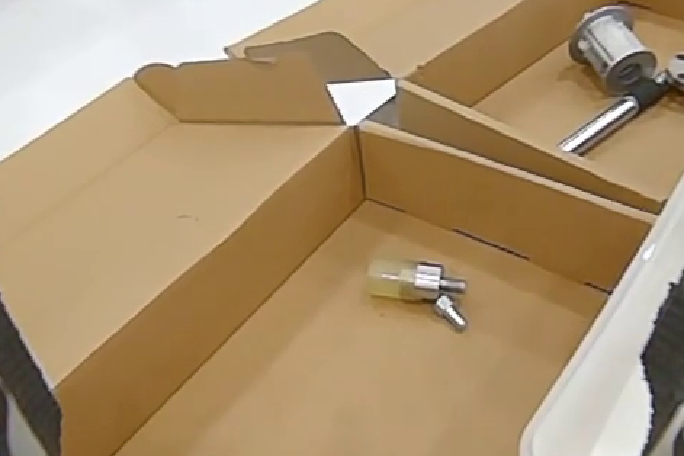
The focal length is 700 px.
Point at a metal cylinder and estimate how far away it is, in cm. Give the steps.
Pixel: (604, 41)
Opposite edges: (588, 15), (634, 89)
Size in the image = sqrt((634 - 588)^2 + (89 - 15)^2) = 87 px
True size: about 7.4 cm
Distance = focal length * true size / size in the image = 700 * 7.4 / 87 = 59.5 cm
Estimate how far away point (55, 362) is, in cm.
35.7
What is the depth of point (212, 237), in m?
0.420
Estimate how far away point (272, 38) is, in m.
0.694
